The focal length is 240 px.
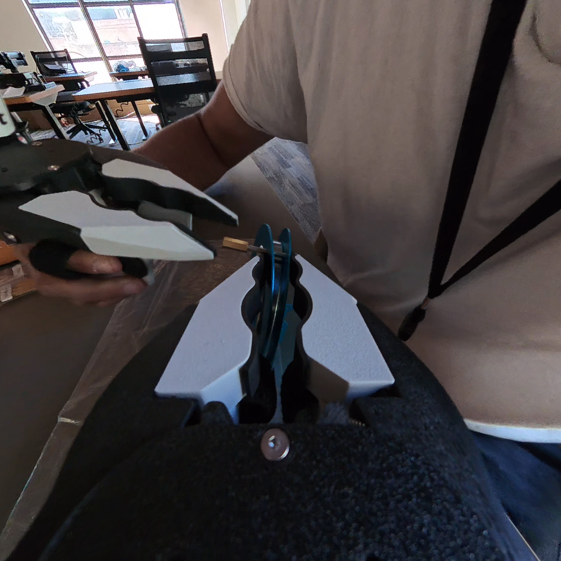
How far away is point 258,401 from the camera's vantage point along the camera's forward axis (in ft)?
0.608

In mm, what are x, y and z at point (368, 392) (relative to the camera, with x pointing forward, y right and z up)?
(64, 24, -31)

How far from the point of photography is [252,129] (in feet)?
1.053

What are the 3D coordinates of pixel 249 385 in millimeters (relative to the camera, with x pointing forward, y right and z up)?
(73, -9, -32)

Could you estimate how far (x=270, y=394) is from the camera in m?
0.192

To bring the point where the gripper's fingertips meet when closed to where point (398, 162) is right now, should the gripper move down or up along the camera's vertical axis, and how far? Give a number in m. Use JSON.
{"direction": "up", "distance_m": 0.079}

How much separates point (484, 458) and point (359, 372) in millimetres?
315

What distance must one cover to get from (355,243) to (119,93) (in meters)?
2.301

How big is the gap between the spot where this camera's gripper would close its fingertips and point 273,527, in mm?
126

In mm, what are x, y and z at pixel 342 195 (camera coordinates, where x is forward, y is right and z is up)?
(238, 62, 86)

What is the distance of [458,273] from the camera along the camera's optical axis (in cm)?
18.1

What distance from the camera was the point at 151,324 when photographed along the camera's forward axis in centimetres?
24.3

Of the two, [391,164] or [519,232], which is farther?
[391,164]

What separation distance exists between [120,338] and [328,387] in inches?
9.42

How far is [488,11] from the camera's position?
123 millimetres

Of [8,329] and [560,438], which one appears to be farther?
[8,329]

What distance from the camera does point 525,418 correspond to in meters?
0.187

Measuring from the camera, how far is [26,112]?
3.114 meters

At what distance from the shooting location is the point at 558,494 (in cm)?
24.5

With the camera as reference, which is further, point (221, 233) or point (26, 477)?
point (221, 233)

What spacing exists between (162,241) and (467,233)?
8.13 inches

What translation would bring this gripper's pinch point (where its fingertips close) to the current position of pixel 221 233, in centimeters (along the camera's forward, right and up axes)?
(20.0, -8.9, 5.5)

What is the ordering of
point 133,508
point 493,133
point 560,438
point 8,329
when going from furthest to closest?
point 8,329 > point 560,438 > point 493,133 > point 133,508

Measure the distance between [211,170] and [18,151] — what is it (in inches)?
9.58

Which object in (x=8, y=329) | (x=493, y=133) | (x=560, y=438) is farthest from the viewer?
(x=8, y=329)

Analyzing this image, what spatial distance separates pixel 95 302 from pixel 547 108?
0.298 m

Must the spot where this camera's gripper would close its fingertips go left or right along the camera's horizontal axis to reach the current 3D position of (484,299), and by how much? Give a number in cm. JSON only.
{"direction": "right", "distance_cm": 15.6}
